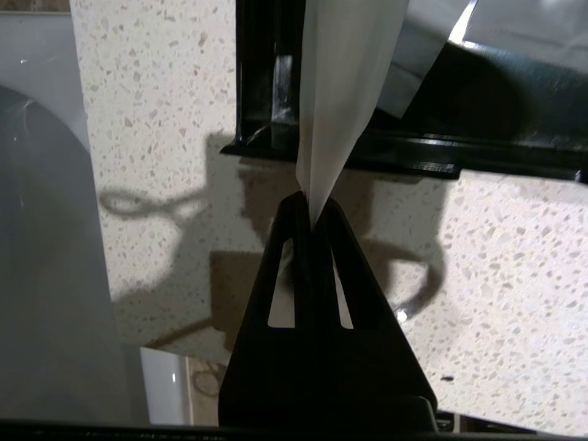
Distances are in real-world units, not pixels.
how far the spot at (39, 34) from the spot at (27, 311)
Around 0.840 m, point to point.
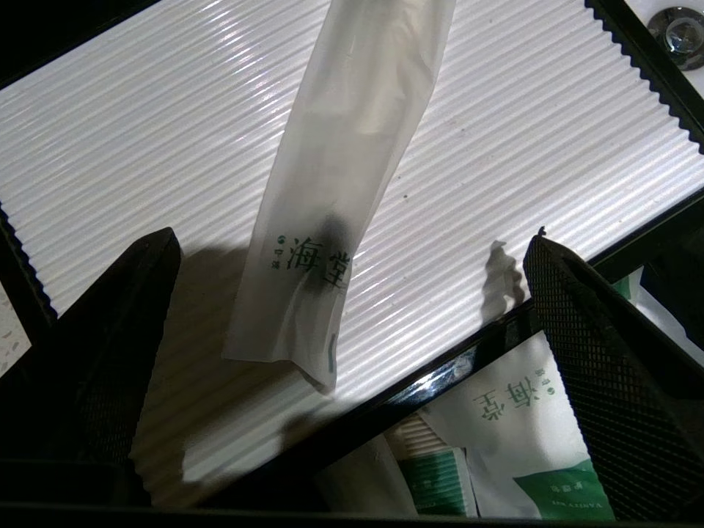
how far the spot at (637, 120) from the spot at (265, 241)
Around 0.130 m, point to point.
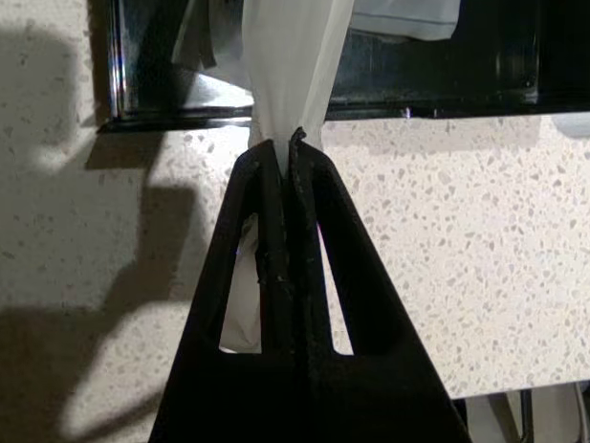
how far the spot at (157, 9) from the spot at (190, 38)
Around 0.019 m, point to point.
